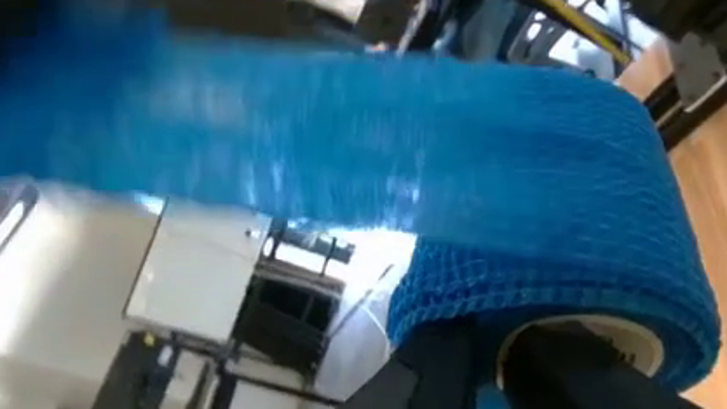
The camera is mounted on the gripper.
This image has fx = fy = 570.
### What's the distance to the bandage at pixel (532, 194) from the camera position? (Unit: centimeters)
8.9cm

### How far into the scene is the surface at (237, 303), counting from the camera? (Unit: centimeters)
425.0cm

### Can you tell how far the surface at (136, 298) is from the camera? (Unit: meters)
4.128m

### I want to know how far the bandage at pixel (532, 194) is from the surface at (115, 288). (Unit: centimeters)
449.7cm

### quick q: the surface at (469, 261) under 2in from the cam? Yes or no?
No

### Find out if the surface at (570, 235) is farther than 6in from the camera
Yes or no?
No

